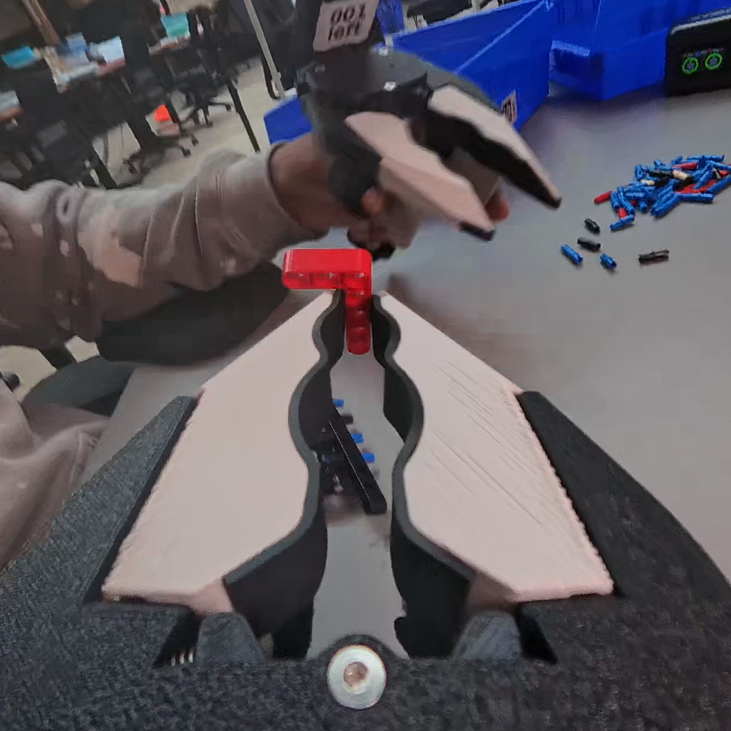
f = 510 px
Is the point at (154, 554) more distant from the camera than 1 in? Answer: yes
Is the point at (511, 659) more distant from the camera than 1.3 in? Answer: yes
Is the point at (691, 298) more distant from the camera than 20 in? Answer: no
